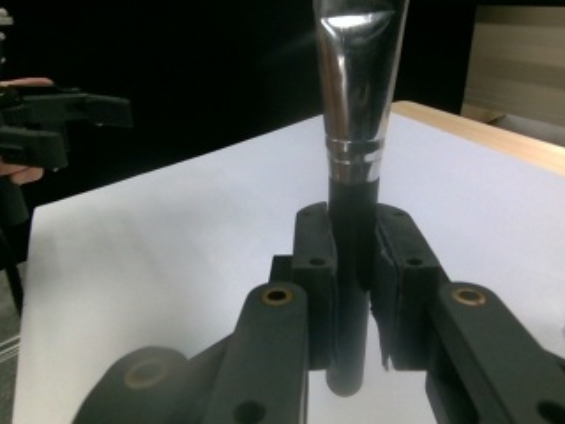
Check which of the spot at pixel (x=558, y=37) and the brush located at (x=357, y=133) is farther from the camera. The spot at pixel (x=558, y=37).
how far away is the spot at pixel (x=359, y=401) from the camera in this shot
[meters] Depth: 0.220 m.
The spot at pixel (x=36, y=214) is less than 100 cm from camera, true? yes
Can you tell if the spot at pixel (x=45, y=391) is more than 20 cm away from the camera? yes
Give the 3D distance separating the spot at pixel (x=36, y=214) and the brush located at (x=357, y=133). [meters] Roughly 0.531 m.
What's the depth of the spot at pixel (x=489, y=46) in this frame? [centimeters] Maybe 145.9 cm.
